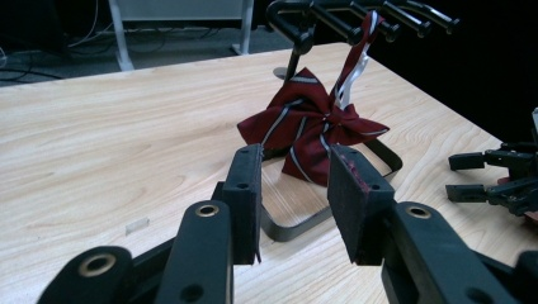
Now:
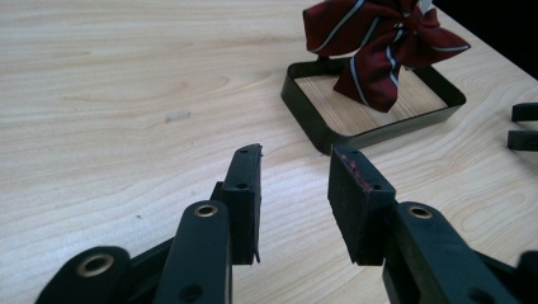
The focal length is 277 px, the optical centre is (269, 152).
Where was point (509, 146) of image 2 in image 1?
[449, 198]
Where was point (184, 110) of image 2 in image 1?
[143, 218]
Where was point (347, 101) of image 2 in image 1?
[294, 182]
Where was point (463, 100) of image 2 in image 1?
[401, 164]
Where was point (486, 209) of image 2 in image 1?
hidden
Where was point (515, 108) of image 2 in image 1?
[451, 159]
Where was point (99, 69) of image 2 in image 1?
[62, 188]
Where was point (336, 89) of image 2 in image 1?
[284, 171]
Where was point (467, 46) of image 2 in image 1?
[386, 129]
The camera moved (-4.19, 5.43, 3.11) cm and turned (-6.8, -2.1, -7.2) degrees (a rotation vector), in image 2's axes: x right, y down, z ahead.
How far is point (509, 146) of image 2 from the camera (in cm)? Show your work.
Same point in image 1: (449, 198)
Lens distortion: small
With the camera's turn undone = (449, 198) rotated by (6.8, 2.1, 7.2) degrees = (455, 188)
Parallax in x = 455 - 509 = -54 px
Pixels from centre = 455 - 269 = 186 px
Depth = (focal length * move right - pixels from centre * move ahead) / parallax = (277 * (-4.19) - 186 * 3.11) / (-54) = (-1160.63 - 578.46) / (-54) = -1739.09 / (-54) = 32.2 cm
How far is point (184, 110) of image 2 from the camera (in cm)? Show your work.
Same point in image 1: (143, 218)
Lens distortion: small
With the camera's turn undone = (143, 218) rotated by (6.8, 2.1, 7.2) degrees = (152, 168)
Parallax in y = 168 - 110 = 58 px
Pixels from centre = 168 - 152 = 16 px
Depth = (focal length * move down - pixels from centre * move ahead) / parallax = (277 * 5.43 - 16 * 3.11) / 58 = (1504.11 - 49.76) / 58 = 1454.35 / 58 = 25.1 cm
